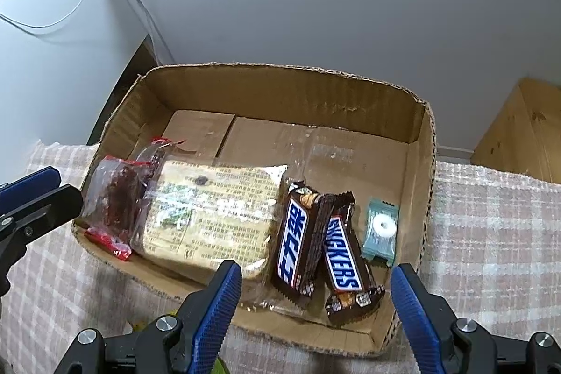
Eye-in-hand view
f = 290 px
nearer item, the cardboard box at (359, 135) vs the brown chocolate bar at (308, 208) - The brown chocolate bar
object width the brown chocolate bar at (308, 208) - 3.0 cm
